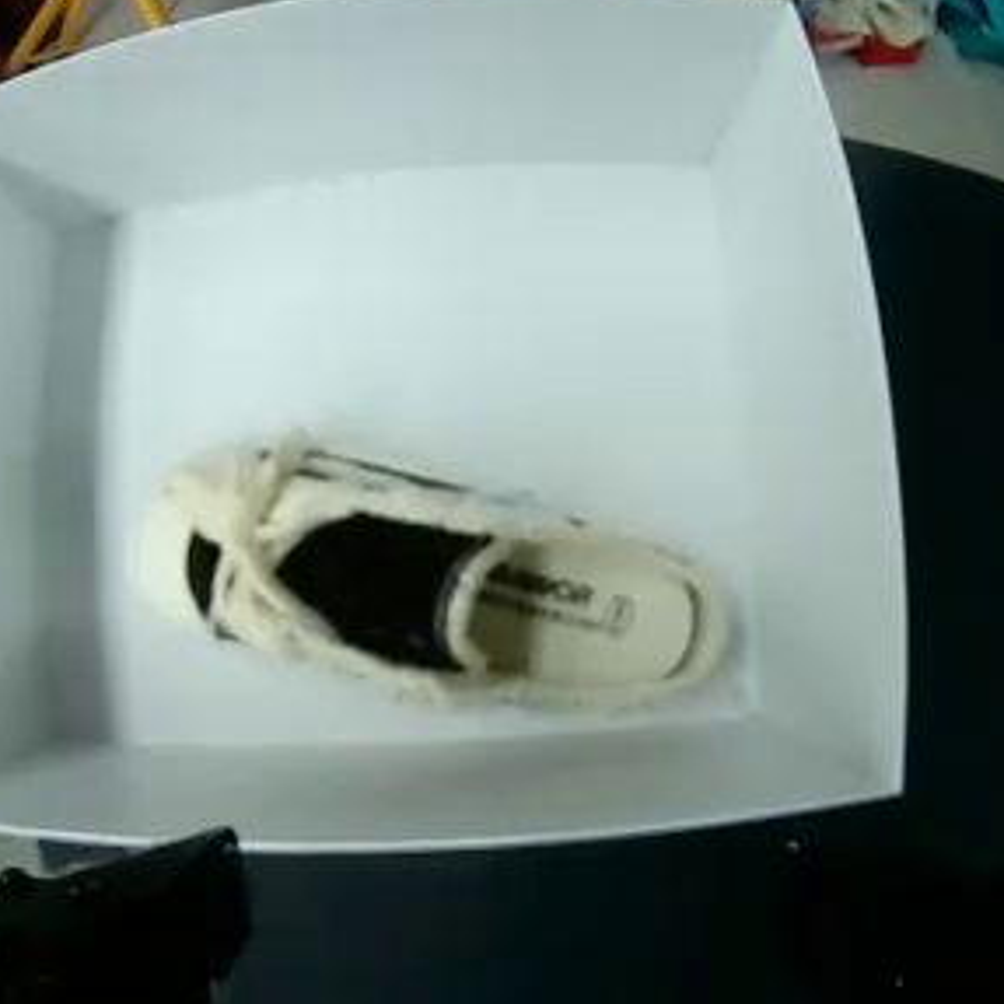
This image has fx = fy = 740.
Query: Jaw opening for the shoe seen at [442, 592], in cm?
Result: 8.0 cm.
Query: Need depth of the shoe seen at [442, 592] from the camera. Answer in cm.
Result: 26.4 cm.
